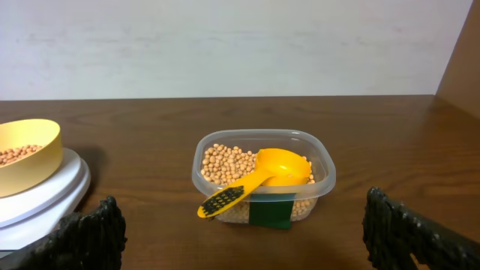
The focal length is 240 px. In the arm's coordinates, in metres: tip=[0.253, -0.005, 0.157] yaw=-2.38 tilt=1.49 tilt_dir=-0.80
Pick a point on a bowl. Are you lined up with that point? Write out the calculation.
Bowl: at (24, 172)
Spot straight below the gripper: below the image
Gap right in the image ≈ -0.234 m
Gap up in the image ≈ 0.140 m
Image right, in the arm's axes = (cos(yaw), sin(yaw)) = (cos(-2.38), sin(-2.38)) = (-0.724, -0.690)
Image up, in the arm's axes = (-sin(yaw), cos(yaw)) = (0.690, -0.724)
Move = gap right × image right + gap up × image up = -0.234 × (-0.724, -0.690) + 0.140 × (0.690, -0.724) = (0.266, 0.060) m
Goal = tip + move = (0.253, -0.005) + (0.266, 0.060) = (0.519, 0.055) m
Length of the move = √(0.266² + 0.060²) = 0.273 m
Lined up (within 0.02 m)? 0.273 ≥ 0.02, so no
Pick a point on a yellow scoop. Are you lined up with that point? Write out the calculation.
Yellow scoop: at (282, 168)
Spot straight below the gripper: below the image
Gap right in the image ≈ 0.048 m
Gap up in the image ≈ 0.152 m
Image right, in the arm's axes = (cos(yaw), sin(yaw)) = (cos(-2.38), sin(-2.38)) = (-0.724, -0.690)
Image up, in the arm's axes = (-sin(yaw), cos(yaw)) = (0.690, -0.724)
Move = gap right × image right + gap up × image up = 0.048 × (-0.724, -0.690) + 0.152 × (0.690, -0.724) = (0.070, -0.143) m
Goal = tip + move = (0.253, -0.005) + (0.070, -0.143) = (0.323, -0.148) m
Length of the move = √(0.070² + (-0.143)²) = 0.159 m
Lined up (within 0.02 m)? 0.159 ≥ 0.02, so no
